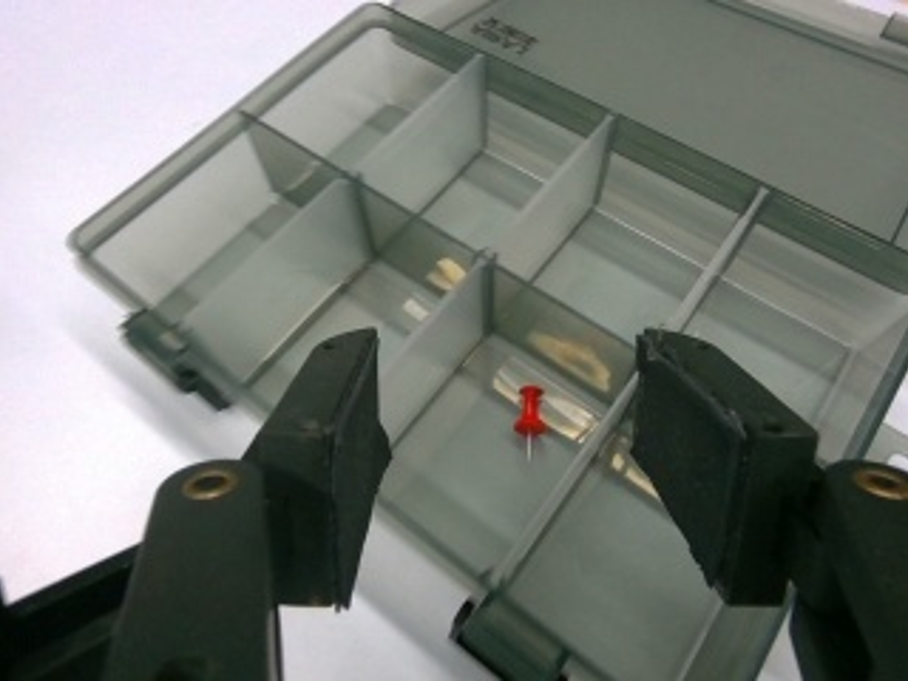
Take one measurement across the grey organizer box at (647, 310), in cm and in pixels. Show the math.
Physical size ≈ 19.5 cm
Opposite edges: (237, 106), (877, 425)
Size in the image = √((877 - 237)² + (425 - 106)²) = 715 px
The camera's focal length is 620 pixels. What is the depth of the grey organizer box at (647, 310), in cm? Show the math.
Distance from the camera = focal length × physical size / size in the image = 620 × 19.5 / 715 = 16.9 cm
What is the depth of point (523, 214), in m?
0.166
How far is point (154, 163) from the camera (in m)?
0.238
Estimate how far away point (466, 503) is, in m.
0.171
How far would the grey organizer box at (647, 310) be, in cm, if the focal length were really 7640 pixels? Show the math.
Distance from the camera = focal length × physical size / size in the image = 7640 × 19.5 / 715 = 208.4 cm
